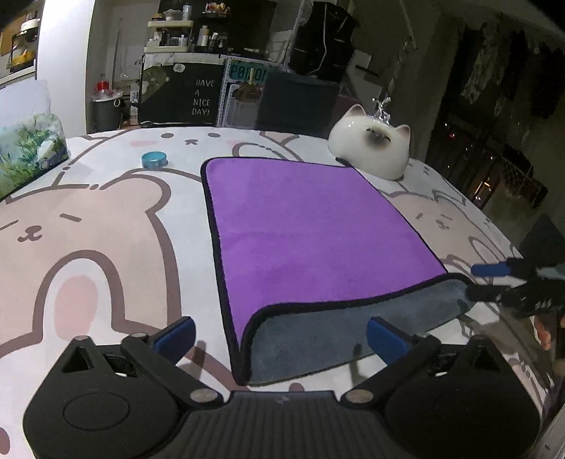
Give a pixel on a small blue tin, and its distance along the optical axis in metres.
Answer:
[154, 160], 0.325 metres

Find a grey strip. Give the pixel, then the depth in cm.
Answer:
(328, 335), 18.7 cm

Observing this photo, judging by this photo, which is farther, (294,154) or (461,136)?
(461,136)

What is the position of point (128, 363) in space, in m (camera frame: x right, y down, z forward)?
(-0.059, 0.040, 0.083)

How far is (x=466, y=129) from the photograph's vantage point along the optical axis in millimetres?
2123

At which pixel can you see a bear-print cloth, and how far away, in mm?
(106, 247), 211 mm

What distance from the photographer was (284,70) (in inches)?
63.21

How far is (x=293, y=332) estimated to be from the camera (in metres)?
0.178

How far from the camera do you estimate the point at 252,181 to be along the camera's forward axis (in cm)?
34.2

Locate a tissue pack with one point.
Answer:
(28, 152)

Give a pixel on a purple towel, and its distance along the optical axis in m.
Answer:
(300, 226), 0.294 m

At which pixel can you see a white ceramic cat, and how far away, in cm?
(371, 148), 46.3 cm

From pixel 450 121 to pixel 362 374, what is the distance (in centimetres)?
324.3

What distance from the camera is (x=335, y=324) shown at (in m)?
0.195

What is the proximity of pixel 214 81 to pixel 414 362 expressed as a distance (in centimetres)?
206.8

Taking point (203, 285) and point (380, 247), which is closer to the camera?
point (203, 285)

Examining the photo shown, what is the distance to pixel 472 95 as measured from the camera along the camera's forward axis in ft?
4.618

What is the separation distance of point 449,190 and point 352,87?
1745mm

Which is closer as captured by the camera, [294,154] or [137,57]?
[294,154]

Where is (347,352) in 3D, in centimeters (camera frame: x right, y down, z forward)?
(5.0, 7.2, 18.8)

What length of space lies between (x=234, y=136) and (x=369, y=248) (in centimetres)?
34.1

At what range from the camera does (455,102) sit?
83.76 inches

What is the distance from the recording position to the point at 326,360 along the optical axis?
0.180 metres
